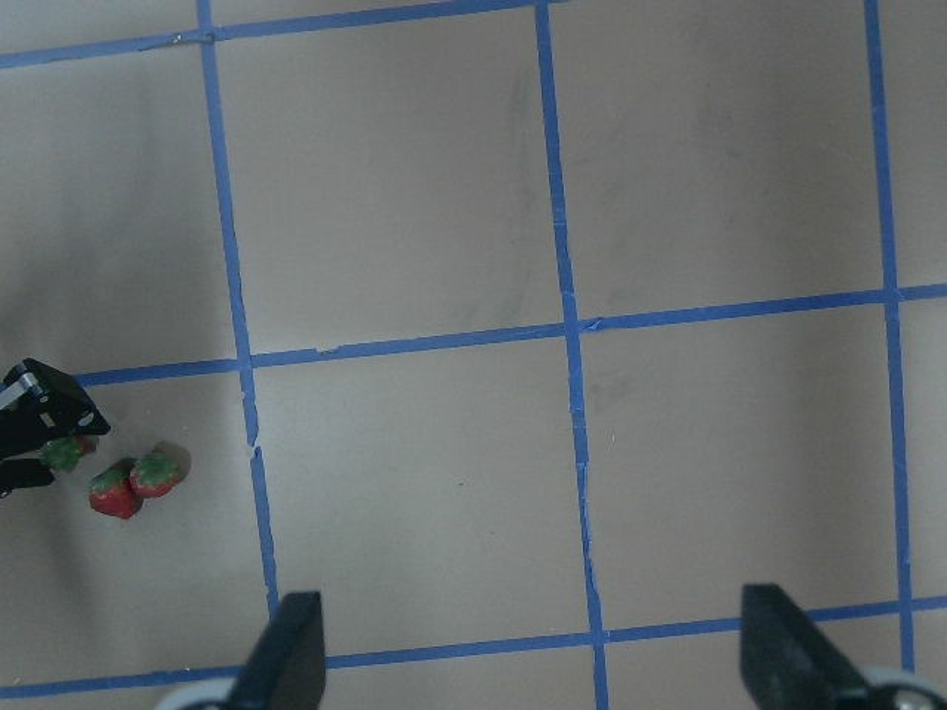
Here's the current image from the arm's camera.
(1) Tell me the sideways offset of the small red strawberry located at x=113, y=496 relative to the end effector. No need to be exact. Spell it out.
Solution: Left twenty-eight centimetres.
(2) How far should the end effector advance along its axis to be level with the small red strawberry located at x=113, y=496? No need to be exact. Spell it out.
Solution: Thirty-two centimetres.
